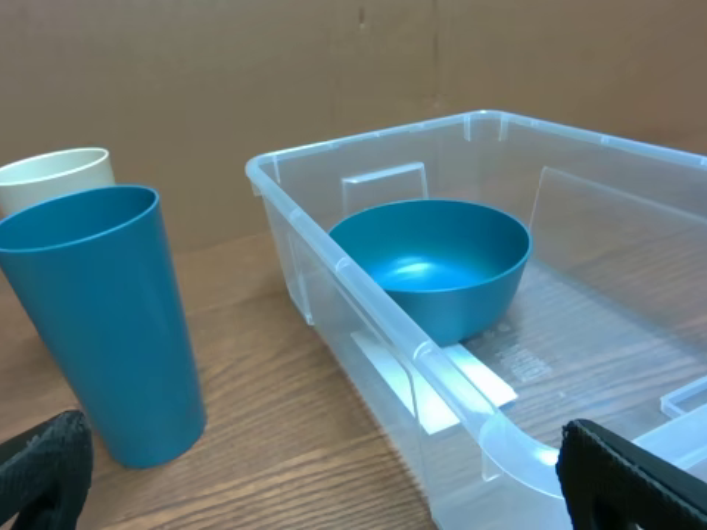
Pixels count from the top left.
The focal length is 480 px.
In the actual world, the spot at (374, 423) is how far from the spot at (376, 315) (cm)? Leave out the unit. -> 14.5
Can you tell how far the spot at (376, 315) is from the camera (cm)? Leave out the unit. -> 21.0
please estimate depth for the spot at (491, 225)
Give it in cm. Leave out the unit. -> 43.3
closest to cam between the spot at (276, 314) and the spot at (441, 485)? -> spot at (441, 485)
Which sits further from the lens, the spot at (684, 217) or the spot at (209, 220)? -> spot at (209, 220)
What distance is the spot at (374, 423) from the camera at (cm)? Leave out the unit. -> 32.8
